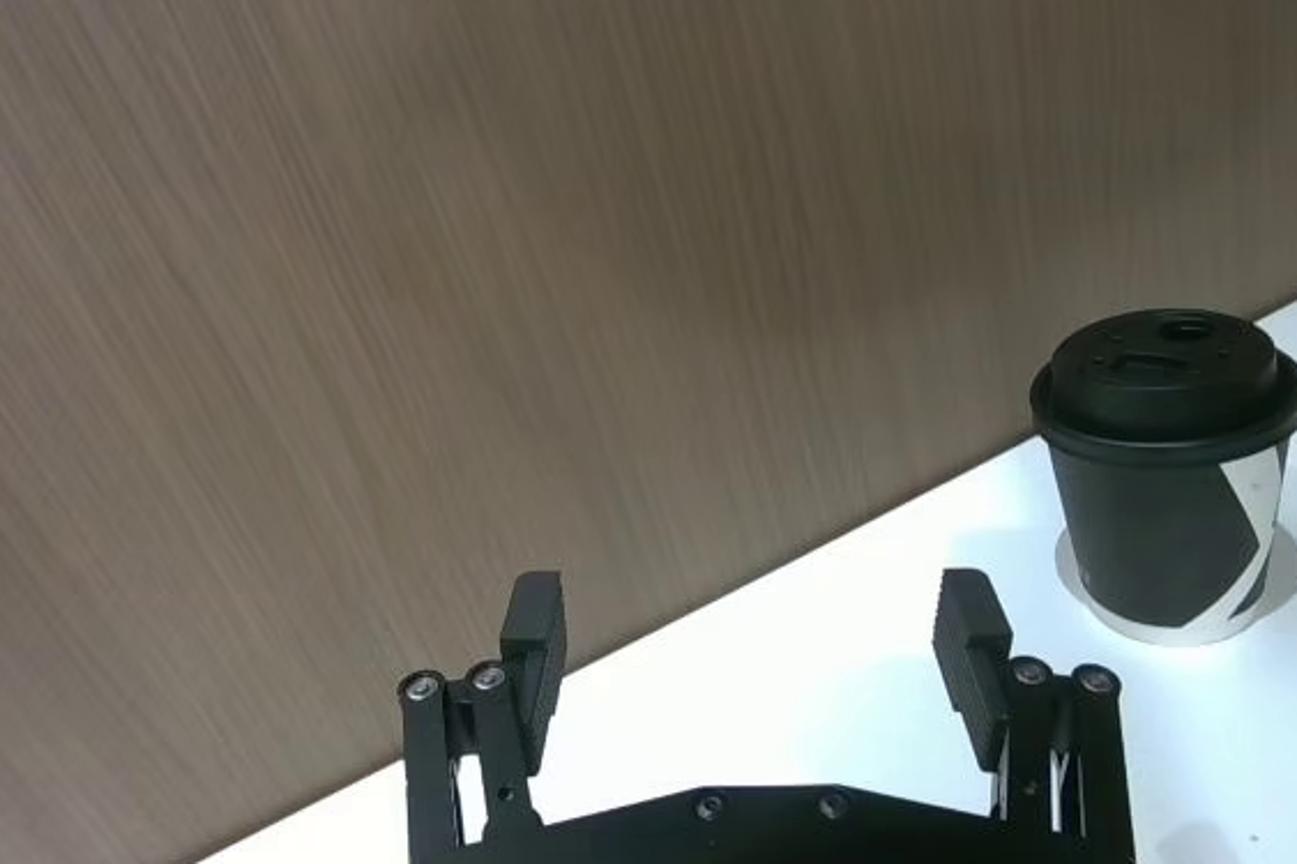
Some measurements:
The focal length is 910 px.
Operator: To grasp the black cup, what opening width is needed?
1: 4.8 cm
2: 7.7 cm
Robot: 2
